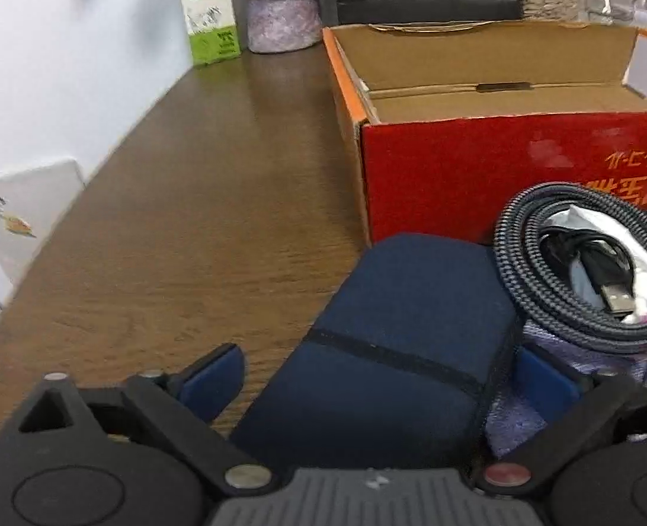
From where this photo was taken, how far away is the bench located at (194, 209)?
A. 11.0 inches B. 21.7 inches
A
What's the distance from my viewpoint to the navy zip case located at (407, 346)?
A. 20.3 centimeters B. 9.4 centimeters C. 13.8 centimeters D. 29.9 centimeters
C
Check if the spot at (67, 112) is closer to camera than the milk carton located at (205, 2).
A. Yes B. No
B
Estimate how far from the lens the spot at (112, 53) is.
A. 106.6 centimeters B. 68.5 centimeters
B
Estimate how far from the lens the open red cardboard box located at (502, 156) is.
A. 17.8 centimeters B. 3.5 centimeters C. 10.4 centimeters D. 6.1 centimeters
A
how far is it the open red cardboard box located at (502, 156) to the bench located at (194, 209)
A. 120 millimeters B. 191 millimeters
B
